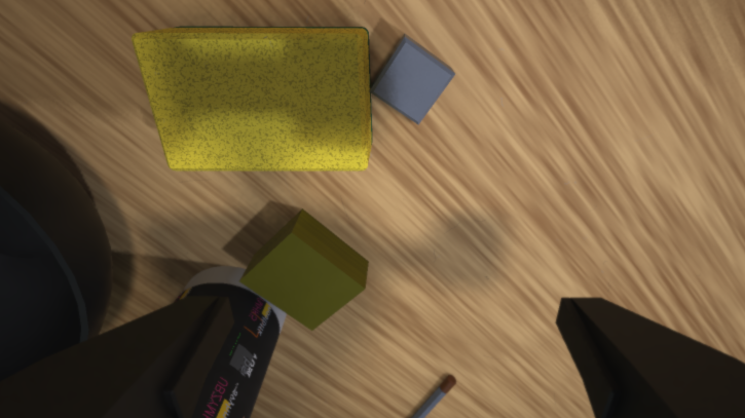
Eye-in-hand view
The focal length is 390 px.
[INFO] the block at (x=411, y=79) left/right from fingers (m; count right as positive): 0.006
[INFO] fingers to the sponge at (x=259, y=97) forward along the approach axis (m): 0.074
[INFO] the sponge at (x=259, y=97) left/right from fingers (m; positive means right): -0.054
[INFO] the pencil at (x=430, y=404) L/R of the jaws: right
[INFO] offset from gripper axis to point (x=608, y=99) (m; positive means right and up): [0.103, 0.032]
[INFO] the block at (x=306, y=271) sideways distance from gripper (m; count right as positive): -0.049
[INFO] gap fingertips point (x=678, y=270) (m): 0.216
